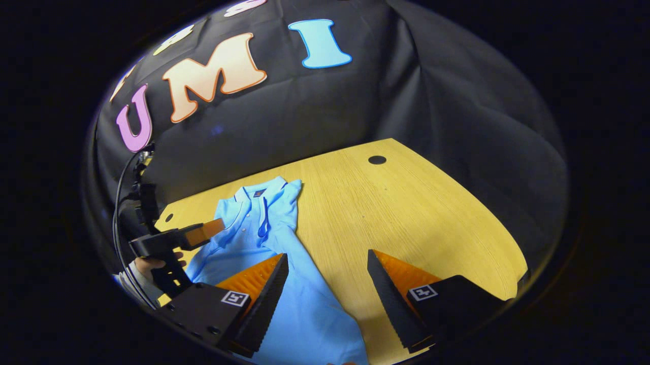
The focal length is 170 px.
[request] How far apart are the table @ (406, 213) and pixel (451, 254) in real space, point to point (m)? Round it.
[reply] 0.13
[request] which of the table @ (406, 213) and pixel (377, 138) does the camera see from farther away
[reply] pixel (377, 138)
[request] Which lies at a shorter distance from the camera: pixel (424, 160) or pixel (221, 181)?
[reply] pixel (424, 160)
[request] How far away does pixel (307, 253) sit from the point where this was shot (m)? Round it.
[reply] 0.25
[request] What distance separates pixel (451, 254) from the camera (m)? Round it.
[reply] 0.18
